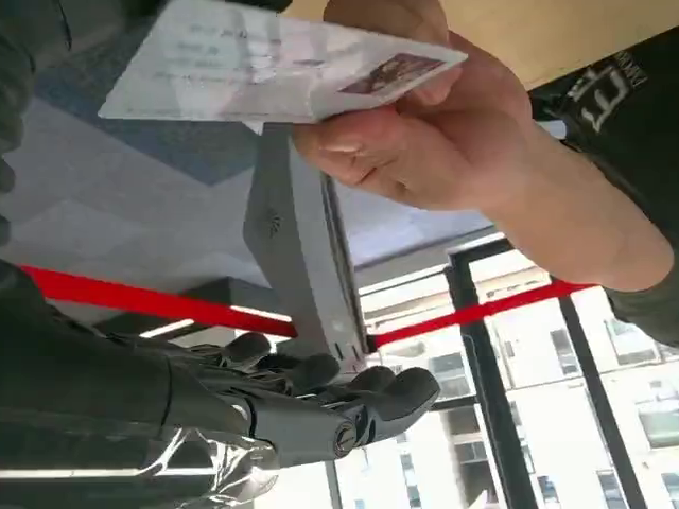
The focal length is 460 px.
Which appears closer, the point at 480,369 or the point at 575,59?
the point at 575,59

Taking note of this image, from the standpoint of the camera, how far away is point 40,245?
2.32 metres

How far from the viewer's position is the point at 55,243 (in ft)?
7.65

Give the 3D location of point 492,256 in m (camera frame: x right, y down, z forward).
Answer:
(1.124, 0.012, 3.436)

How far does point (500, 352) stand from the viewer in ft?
10.40

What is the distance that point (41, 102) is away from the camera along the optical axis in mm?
1430

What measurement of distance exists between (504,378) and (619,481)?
2.715 ft

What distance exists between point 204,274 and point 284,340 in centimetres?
202.9

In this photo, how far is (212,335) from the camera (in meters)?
3.13

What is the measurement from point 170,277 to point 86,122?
1.65 metres

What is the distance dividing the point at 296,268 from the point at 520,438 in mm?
2409

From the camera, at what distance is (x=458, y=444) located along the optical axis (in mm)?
3123

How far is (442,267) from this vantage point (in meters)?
3.42

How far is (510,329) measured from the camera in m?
3.20

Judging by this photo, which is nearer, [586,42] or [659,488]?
[586,42]

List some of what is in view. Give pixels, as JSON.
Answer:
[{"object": "card", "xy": [276, 64]}]

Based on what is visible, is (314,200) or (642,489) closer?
(314,200)

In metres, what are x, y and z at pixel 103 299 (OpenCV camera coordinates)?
(-0.410, 0.078, 0.776)
